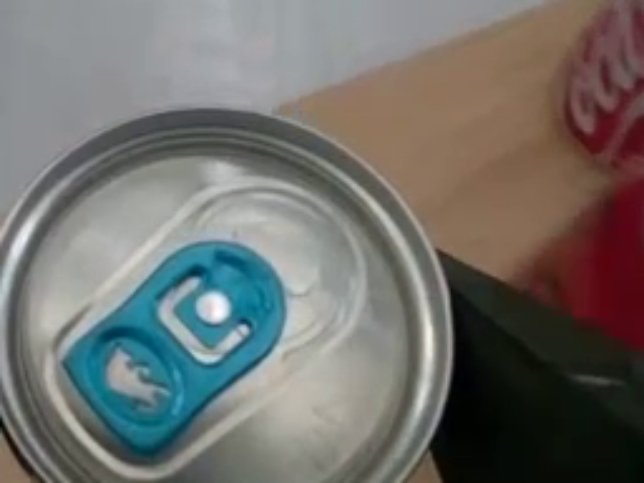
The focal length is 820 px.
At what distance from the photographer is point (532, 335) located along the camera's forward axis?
0.092m

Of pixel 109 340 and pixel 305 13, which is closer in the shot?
pixel 109 340

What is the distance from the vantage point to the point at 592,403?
0.081 meters

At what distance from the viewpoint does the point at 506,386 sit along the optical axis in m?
0.094

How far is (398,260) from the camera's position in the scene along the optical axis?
0.097m

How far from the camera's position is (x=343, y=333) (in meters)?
0.093

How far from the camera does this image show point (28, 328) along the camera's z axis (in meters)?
0.086

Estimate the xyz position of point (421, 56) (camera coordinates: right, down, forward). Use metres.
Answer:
(0.036, -0.070, 0.323)

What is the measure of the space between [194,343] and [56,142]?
26.7 cm

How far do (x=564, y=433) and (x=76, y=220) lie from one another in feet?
0.176

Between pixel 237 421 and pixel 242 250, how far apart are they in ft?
0.059

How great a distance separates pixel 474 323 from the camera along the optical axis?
3.88 inches

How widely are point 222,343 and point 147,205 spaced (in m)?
0.018

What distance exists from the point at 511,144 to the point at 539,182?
16mm

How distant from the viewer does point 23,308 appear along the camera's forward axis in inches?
3.41

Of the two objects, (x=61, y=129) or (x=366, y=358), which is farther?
(x=61, y=129)

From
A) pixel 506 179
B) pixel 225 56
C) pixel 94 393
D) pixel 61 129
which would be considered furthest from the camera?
pixel 225 56

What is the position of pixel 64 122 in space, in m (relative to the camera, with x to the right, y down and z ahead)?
(-0.109, -0.050, 0.336)

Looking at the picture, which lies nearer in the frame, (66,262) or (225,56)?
(66,262)

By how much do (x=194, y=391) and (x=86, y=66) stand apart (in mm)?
295

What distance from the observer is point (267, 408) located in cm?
8.9

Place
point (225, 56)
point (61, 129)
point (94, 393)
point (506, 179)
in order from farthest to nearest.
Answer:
1. point (225, 56)
2. point (61, 129)
3. point (506, 179)
4. point (94, 393)

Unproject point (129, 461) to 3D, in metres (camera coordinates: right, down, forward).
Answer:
(-0.020, 0.022, 0.084)
